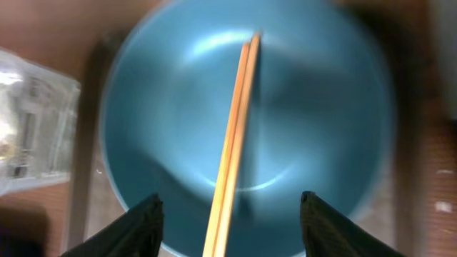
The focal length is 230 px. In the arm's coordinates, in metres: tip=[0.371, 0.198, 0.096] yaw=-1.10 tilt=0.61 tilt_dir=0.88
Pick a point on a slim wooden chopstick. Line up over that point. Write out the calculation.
Slim wooden chopstick: pixel (218, 199)
Spot straight below the gripper: (260, 184)
Gap right in the image ≈ -0.021 m
Gap up in the image ≈ -0.006 m
Image right, in the arm's axes = (cos(yaw), sin(yaw)) = (cos(-1.10), sin(-1.10)) = (0.454, -0.891)
Image up, in the arm's axes = (-sin(yaw), cos(yaw)) = (0.891, 0.454)
Move = gap right × image right + gap up × image up = -0.021 × (0.454, -0.891) + (-0.006) × (0.891, 0.454) = (-0.015, 0.016) m
Target = tip + move = (0.371, 0.198) + (-0.015, 0.016) = (0.356, 0.214) m
Distance to move = √((-0.015)² + 0.016²) = 0.022 m
Lined up to begin with (within 0.02 m)? 0.022 ≥ 0.02, so no
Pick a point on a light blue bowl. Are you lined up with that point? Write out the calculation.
Light blue bowl: pixel (319, 135)
Spot straight below the gripper: (260, 184)
Gap right in the image ≈ 0.048 m
Gap up in the image ≈ 0.039 m
Image right, in the arm's axes = (cos(yaw), sin(yaw)) = (cos(-1.10), sin(-1.10)) = (0.454, -0.891)
Image up, in the arm's axes = (-sin(yaw), cos(yaw)) = (0.891, 0.454)
Move = gap right × image right + gap up × image up = 0.048 × (0.454, -0.891) + 0.039 × (0.891, 0.454) = (0.057, -0.025) m
Target = tip + move = (0.371, 0.198) + (0.057, -0.025) = (0.428, 0.173) m
Distance to move = √(0.057² + (-0.025)²) = 0.062 m
Lined up (within 0.02 m)? 0.062 ≥ 0.02, so no
